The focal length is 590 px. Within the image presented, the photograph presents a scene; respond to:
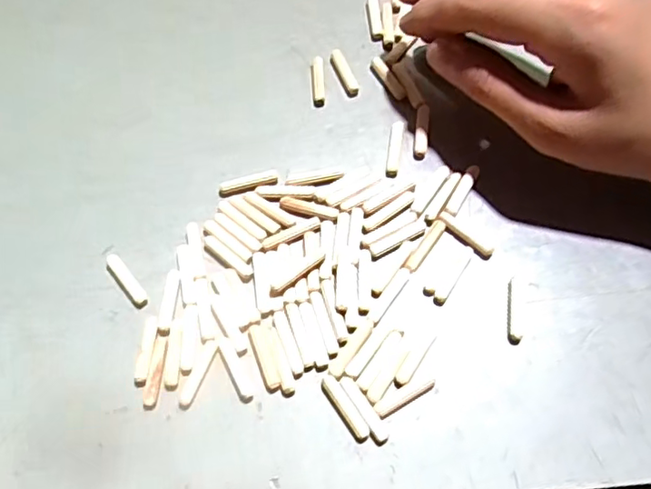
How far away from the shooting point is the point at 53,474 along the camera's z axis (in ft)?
0.80

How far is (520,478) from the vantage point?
240mm

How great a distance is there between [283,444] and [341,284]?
74 mm

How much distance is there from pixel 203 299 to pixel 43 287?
0.08 m

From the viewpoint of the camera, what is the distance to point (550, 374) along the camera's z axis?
25.6cm

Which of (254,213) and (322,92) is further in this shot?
(322,92)

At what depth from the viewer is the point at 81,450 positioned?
0.25 m

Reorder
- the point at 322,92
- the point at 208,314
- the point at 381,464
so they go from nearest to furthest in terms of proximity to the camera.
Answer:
1. the point at 381,464
2. the point at 208,314
3. the point at 322,92

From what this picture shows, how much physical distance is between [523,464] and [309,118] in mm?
193

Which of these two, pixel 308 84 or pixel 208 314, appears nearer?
pixel 208 314

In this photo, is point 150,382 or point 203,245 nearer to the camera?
point 150,382

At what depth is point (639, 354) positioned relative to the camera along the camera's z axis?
260mm

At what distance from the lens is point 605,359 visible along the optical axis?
25.9cm

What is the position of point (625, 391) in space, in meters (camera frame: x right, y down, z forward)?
(0.124, 0.061, 0.254)

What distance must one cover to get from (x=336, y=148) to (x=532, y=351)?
0.440ft

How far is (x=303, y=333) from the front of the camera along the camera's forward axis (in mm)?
262

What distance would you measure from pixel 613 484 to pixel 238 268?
17.7 centimetres

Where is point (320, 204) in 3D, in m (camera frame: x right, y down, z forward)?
(-0.002, -0.020, 0.289)

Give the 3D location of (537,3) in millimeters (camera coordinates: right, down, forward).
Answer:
(82, -94, 237)

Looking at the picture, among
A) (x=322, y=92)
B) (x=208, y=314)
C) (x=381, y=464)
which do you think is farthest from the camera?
(x=322, y=92)

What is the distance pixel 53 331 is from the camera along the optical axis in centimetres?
26.7

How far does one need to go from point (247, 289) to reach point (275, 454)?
0.07m

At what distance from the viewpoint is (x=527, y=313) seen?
0.873 ft
